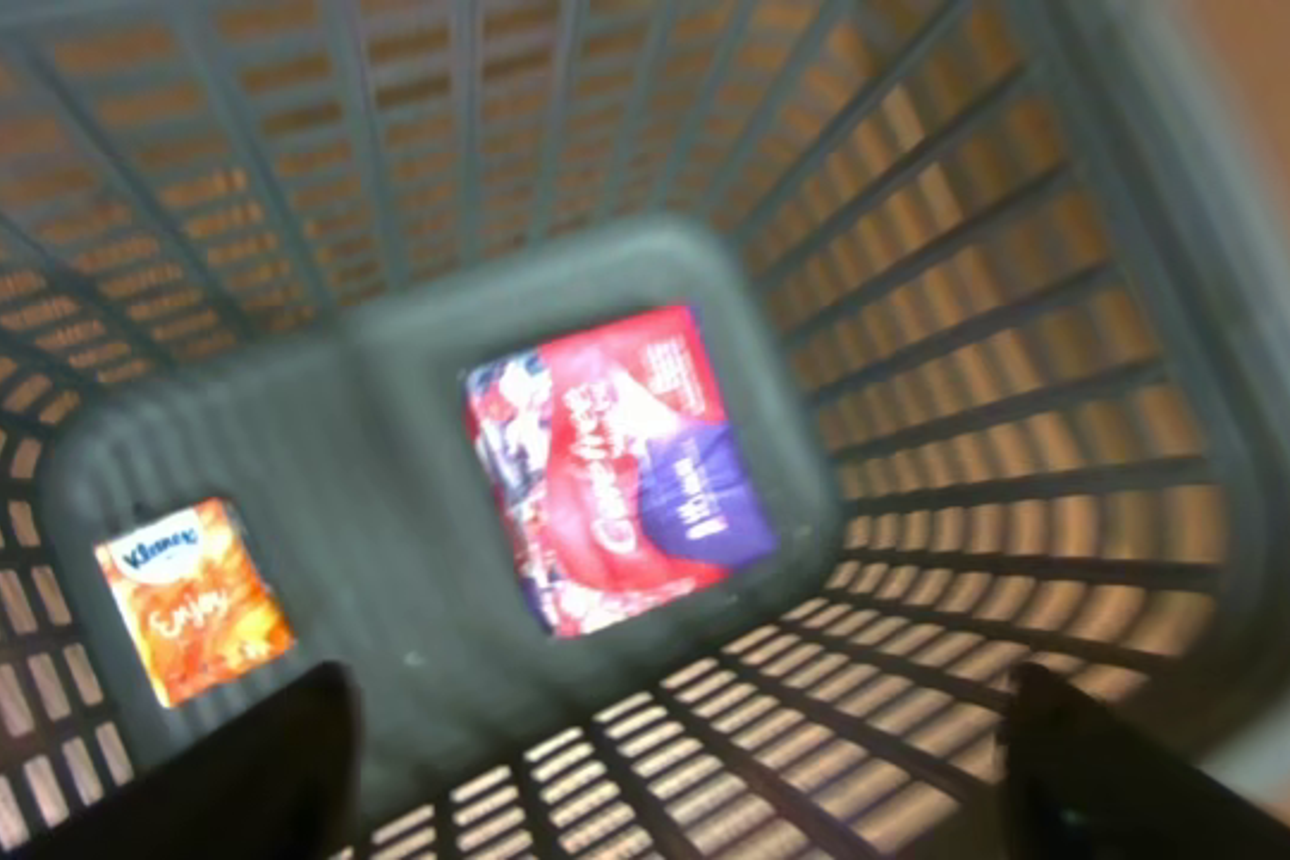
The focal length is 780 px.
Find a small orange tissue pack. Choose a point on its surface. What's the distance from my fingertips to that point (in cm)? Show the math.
Where the fingertips would meet: at (662, 707), depth: about 9.5 cm
Small orange tissue pack: at (189, 596), depth: about 33.2 cm
Forward = object depth - fingertip depth = 33.2 - 9.5 = 23.7 cm
Right of the fingertips: about -20.7 cm
Down from the fingertips: about 3.7 cm
Total distance = sqrt(forward^2 + right^2 + down^2) = sqrt(23.7^2 + (-20.7)^2 + 3.7^2) = 31.7 cm
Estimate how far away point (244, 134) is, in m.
0.240
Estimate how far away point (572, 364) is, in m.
0.394
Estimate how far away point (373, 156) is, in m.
0.278
